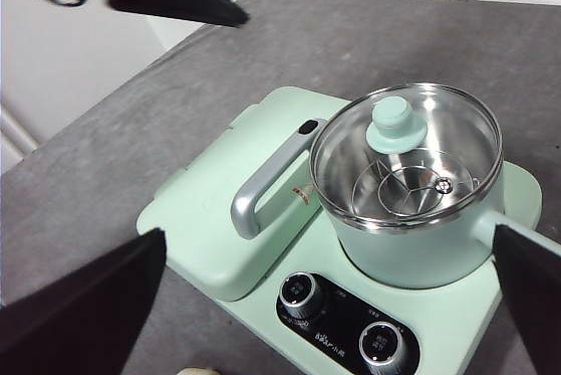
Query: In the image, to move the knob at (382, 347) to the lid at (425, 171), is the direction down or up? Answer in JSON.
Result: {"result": "up"}
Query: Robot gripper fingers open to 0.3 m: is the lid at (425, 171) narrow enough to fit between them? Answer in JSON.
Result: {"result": true}
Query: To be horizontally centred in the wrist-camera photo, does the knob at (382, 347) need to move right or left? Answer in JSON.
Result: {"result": "left"}
